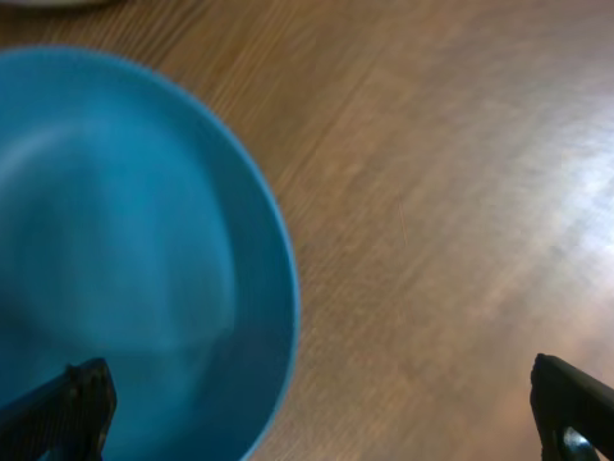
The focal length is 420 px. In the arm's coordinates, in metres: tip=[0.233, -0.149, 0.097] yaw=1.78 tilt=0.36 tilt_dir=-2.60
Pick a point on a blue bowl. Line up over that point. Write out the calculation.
Blue bowl: pixel (99, 245)
Where the gripper would land: (340, 279)
Gap right in the image ~ -0.126 m
Gap up in the image ~ 0.014 m
Image right, in the arm's axes = (cos(yaw), sin(yaw)) = (cos(1.78), sin(1.78)) = (-0.208, 0.978)
Image up, in the arm's axes = (-sin(yaw), cos(yaw)) = (-0.978, -0.208)
Move = gap right * image right + gap up * image up = -0.126 * (-0.208, 0.978) + 0.014 * (-0.978, -0.208) = (0.013, -0.126) m
Target = tip + move = (0.233, -0.149) + (0.013, -0.126) = (0.246, -0.275) m
Length of the move = sqrt(0.013**2 + (-0.126)**2) = 0.127 m
Lined up before the move (within 0.02 m)? 0.127 >= 0.02, so no
